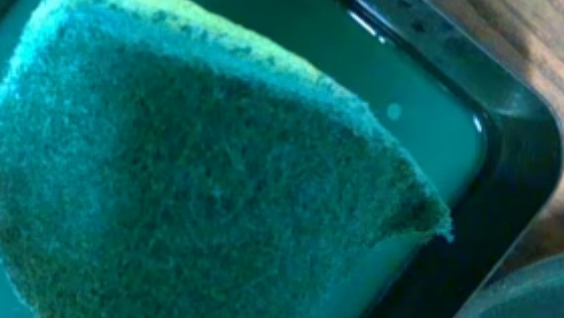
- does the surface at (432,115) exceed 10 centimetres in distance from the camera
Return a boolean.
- True
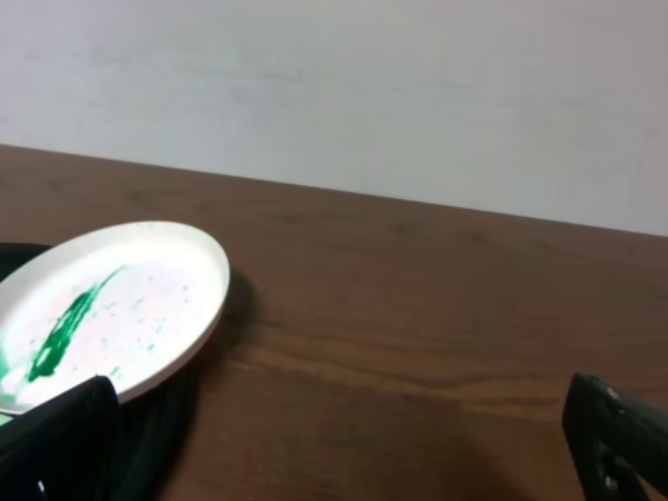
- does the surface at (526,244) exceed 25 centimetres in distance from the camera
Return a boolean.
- True
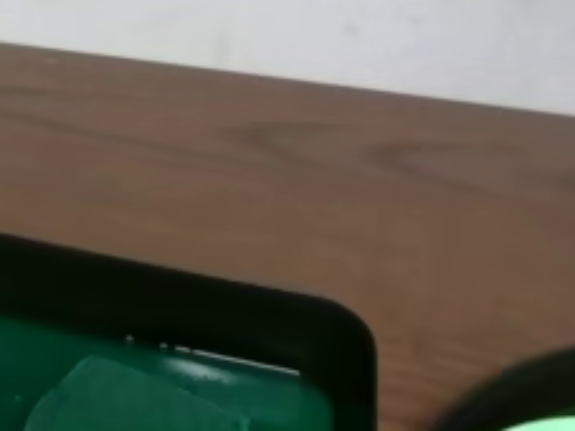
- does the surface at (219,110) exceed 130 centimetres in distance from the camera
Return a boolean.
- False
